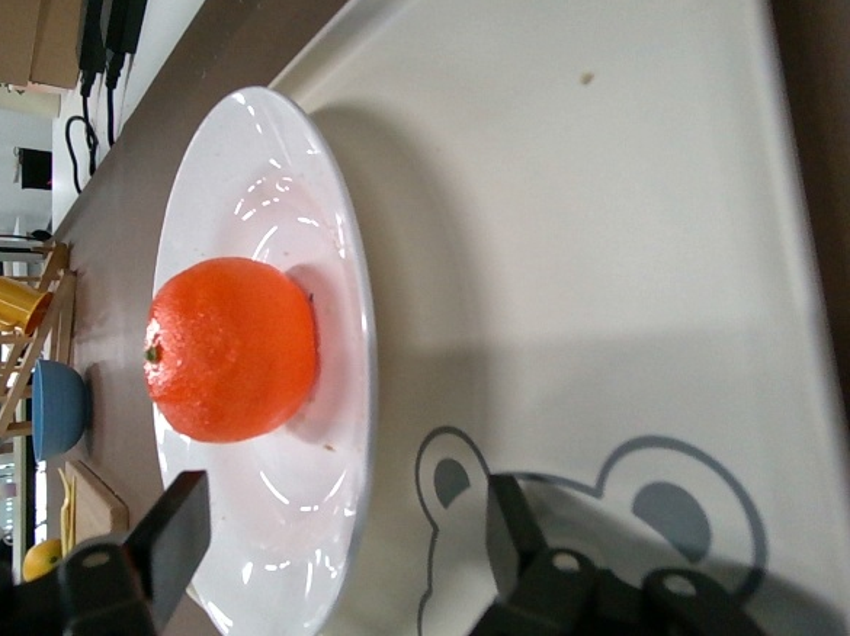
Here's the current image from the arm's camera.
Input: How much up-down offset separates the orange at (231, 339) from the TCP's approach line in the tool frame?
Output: 1.5 inches up
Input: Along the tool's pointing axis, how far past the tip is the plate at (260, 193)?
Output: 4.3 inches
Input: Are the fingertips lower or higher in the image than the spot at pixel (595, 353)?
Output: lower
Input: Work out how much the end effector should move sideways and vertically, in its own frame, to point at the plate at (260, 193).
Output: 1.9 inches to the left, 3.6 inches up
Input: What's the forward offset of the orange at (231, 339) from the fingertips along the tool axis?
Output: 1.5 inches
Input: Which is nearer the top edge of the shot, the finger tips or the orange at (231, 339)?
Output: the orange at (231, 339)
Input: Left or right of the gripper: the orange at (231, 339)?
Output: left
